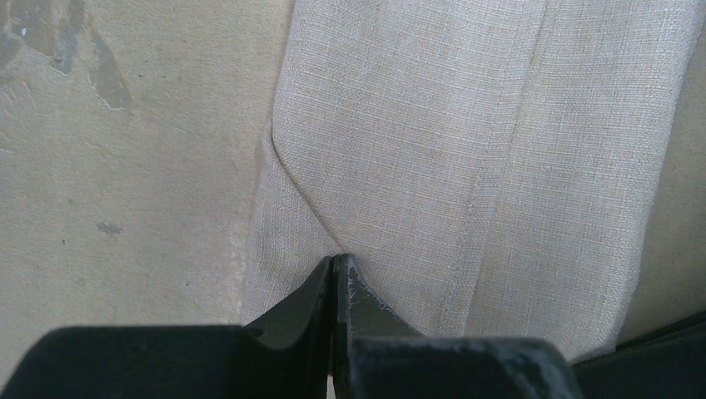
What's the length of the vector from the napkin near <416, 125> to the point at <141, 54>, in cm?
11.8 cm.
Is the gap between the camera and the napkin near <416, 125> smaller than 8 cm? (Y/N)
N.
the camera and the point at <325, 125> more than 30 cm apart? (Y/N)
N.
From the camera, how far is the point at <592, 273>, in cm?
14.7 cm.
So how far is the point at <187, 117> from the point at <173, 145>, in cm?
1.3 cm.
